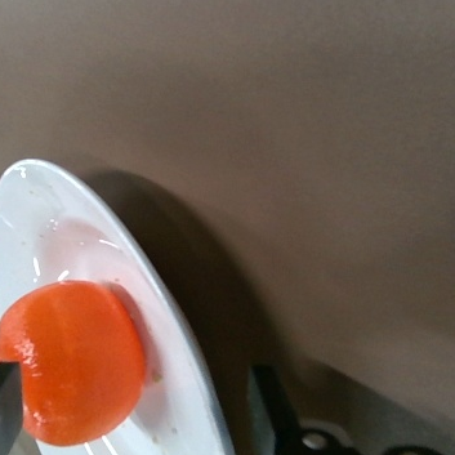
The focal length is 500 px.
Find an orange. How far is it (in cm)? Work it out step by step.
Position in the image: (71, 337)
Edges: (43, 288), (103, 435)
Size in pixels = √((103 − 43)² + (435 − 288)²) = 159 px
Actual size ≈ 6.8 cm
Distance = focal length × actual size / size in pixels = 500 × 6.8 / 159 = 21.4 cm
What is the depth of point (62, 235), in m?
0.257
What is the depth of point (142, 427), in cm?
24.9
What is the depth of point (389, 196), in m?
0.122
